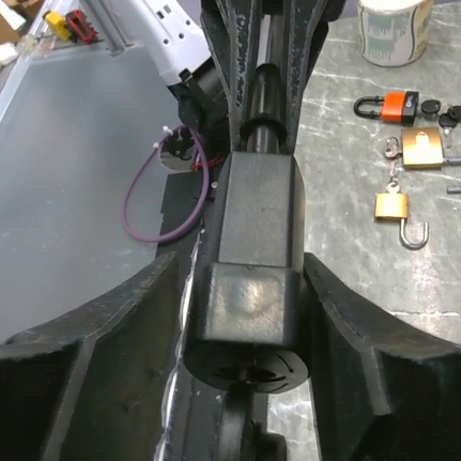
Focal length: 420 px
width of the lock @ column 421, row 143 in scene:
0.047 m
the key @ column 460, row 113 ↔ the lock @ column 421, row 143 distance:
0.070 m
